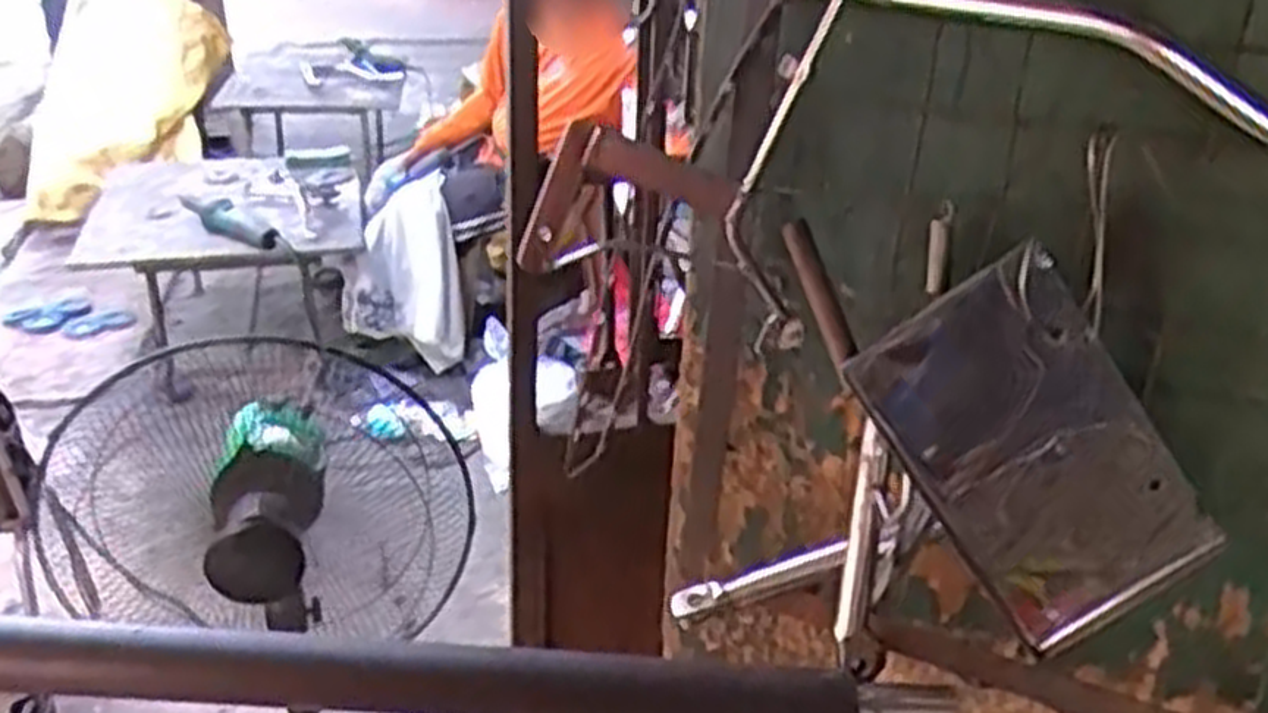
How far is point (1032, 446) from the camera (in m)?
0.702
